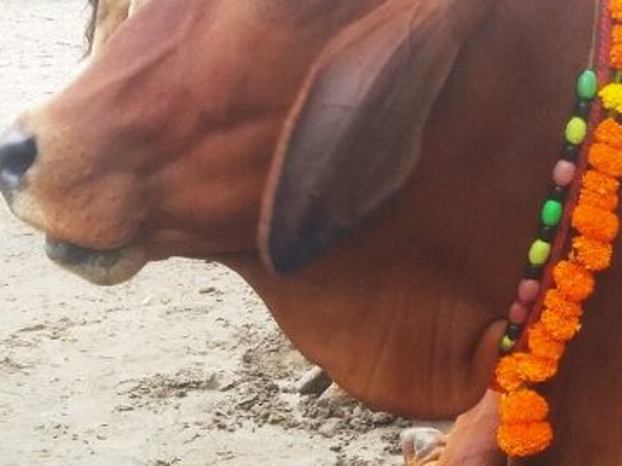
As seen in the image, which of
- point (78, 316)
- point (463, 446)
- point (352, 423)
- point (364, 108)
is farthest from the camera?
point (78, 316)

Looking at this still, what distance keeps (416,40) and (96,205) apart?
1.52 ft

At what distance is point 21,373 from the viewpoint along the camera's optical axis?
3431mm

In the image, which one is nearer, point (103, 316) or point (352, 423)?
point (352, 423)

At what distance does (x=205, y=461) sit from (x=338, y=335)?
1155 millimetres

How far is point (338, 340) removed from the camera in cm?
184

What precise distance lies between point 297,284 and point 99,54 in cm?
41

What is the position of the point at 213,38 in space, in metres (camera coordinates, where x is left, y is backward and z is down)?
(0.13, -1.70, -0.25)

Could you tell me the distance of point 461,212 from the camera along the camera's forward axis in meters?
1.73

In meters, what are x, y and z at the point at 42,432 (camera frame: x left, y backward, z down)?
(0.62, -3.07, 0.46)

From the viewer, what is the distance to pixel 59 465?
290cm

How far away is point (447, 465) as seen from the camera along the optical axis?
238 centimetres

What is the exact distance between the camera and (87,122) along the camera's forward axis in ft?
5.59

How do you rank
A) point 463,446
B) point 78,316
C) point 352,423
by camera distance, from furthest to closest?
1. point 78,316
2. point 352,423
3. point 463,446

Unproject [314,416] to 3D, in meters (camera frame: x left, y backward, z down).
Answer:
(-0.01, -3.09, 0.43)

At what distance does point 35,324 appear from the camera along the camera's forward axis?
12.3ft

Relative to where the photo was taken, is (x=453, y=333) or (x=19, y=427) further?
(x=19, y=427)

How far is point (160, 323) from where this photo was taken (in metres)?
3.76

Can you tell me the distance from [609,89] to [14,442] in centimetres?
183

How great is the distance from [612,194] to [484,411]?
0.83 metres

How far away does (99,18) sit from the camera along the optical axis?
4.92 m

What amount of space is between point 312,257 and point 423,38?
319 mm

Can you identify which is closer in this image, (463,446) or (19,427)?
(463,446)
